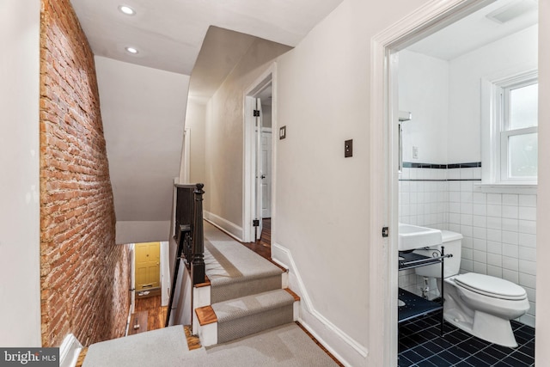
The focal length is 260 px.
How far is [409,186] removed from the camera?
2785 millimetres

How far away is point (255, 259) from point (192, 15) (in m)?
2.18

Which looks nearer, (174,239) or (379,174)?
(379,174)

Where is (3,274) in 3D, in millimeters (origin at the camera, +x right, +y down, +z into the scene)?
(-1001, 335, 944)

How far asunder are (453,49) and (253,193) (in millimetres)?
2785

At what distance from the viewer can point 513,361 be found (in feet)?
6.24

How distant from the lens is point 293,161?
2.34m

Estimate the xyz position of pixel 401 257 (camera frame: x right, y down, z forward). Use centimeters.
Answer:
(112, 65, 227)

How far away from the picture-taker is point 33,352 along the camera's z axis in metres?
1.19

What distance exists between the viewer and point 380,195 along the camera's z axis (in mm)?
1460

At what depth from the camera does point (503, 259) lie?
2555 mm

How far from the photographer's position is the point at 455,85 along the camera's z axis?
2.95 m

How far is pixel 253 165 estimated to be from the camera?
11.1 feet

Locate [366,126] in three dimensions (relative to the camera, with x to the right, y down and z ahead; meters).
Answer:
(0.55, -0.34, 1.55)

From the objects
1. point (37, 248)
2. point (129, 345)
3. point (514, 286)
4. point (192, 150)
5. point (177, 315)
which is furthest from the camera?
point (192, 150)

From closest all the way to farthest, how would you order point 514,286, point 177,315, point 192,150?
point 514,286 → point 177,315 → point 192,150

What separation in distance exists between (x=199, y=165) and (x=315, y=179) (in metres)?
3.86

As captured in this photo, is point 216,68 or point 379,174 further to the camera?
point 216,68

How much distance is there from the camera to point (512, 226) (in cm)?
249

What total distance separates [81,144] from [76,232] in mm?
696

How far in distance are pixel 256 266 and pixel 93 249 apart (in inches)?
62.2

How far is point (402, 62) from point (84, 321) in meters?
3.82

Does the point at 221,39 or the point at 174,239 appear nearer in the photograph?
the point at 221,39
